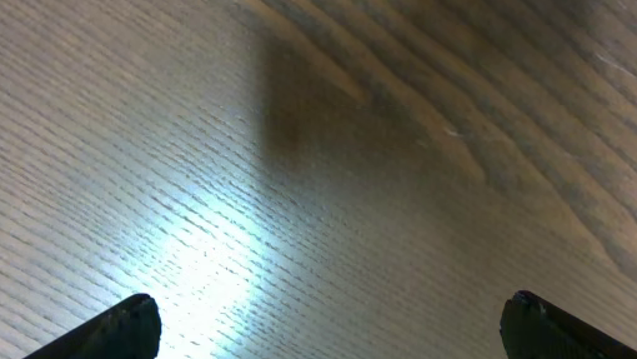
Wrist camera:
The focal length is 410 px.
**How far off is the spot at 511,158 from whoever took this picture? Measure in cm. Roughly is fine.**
17 cm

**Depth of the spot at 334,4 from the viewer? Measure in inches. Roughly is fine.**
6 in

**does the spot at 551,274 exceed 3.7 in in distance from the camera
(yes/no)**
yes

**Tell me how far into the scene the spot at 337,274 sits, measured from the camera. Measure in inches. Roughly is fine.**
7 in

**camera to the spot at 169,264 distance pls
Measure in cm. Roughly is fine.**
17 cm

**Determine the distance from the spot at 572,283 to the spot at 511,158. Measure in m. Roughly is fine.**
0.07 m

